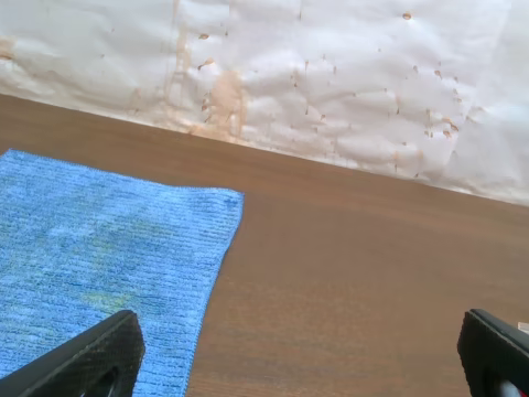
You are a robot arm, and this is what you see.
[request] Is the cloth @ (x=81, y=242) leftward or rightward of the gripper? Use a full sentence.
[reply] Relative to the gripper, the cloth @ (x=81, y=242) is on the left.
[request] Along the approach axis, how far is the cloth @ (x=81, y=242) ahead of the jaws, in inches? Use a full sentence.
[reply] Only counting the approach direction, the cloth @ (x=81, y=242) is forward of the fingertip plane by 7.8 inches.
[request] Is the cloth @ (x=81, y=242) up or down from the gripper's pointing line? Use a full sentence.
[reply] In the tool frame, the vertical direction toward the cloth @ (x=81, y=242) is down.
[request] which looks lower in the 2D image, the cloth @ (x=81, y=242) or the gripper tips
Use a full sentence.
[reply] The gripper tips are lower in the 2D image.
